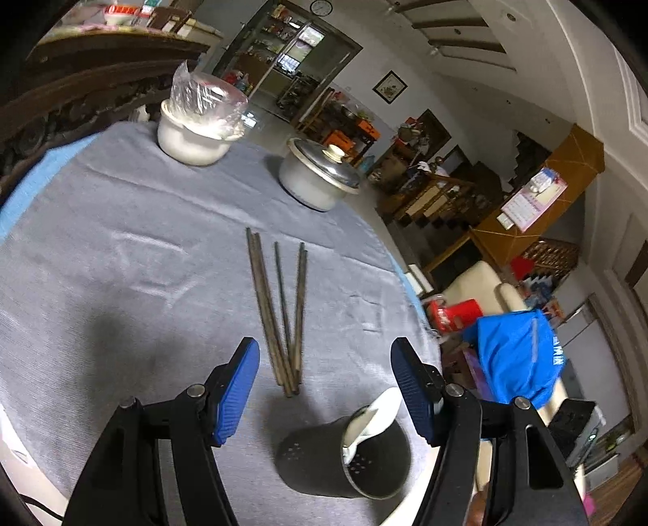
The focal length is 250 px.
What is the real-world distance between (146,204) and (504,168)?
20.641 ft

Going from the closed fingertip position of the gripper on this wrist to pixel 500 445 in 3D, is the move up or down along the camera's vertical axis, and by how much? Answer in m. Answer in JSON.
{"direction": "down", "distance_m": 0.025}

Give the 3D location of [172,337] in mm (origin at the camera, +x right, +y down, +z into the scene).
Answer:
(-146, 58, 202)

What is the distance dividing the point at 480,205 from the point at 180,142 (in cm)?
405.8

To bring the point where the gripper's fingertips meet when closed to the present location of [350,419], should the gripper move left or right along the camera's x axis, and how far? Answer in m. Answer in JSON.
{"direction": "right", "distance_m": 0.020}

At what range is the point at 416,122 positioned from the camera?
410.4 centimetres

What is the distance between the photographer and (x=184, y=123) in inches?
11.75

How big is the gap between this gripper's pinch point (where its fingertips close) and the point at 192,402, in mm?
77

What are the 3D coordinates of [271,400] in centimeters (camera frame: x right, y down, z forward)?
(-5.4, 12.7, 23.0)

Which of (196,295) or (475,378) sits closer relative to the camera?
(196,295)

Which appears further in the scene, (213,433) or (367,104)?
(367,104)

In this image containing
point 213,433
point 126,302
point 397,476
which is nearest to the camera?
point 213,433

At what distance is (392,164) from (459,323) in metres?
3.931

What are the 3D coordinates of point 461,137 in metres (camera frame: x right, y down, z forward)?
(3.132, -3.181, 4.334)

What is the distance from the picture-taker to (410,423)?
0.328 metres

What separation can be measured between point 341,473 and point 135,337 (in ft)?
0.670

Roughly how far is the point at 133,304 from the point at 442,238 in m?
3.432

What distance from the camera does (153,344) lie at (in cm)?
18.5

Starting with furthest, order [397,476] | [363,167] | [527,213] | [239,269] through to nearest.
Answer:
1. [363,167]
2. [527,213]
3. [239,269]
4. [397,476]

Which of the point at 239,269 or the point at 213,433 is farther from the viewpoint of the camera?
the point at 239,269

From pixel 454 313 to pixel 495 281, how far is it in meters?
0.415

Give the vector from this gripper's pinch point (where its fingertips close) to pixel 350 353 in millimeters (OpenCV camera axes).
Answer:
(39, 76, 219)

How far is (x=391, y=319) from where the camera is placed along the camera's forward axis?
0.489m

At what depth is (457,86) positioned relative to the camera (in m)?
3.297

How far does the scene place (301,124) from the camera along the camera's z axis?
151.60 inches

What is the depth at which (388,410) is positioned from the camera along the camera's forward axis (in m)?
0.176

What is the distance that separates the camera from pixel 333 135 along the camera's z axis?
12.368ft
